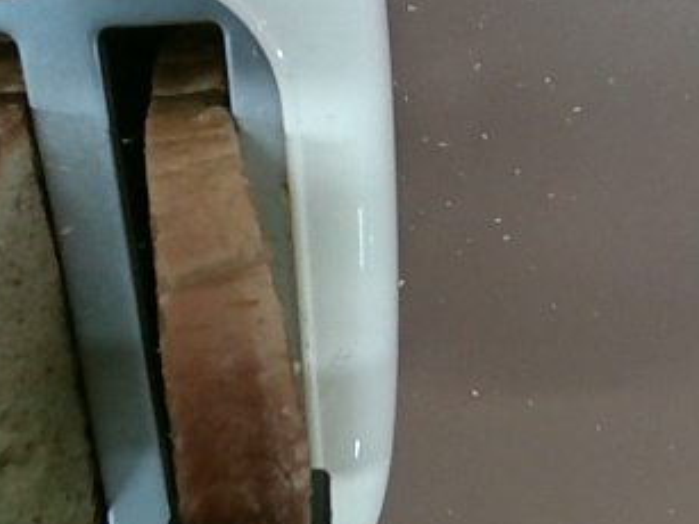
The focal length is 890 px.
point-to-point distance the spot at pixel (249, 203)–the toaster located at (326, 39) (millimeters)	39
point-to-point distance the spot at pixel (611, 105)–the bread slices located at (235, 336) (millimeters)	250
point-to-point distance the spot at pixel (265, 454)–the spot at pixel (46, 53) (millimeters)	92
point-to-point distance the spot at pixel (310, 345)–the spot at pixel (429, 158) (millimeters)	168
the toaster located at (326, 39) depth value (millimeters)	165
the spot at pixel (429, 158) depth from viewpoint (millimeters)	345
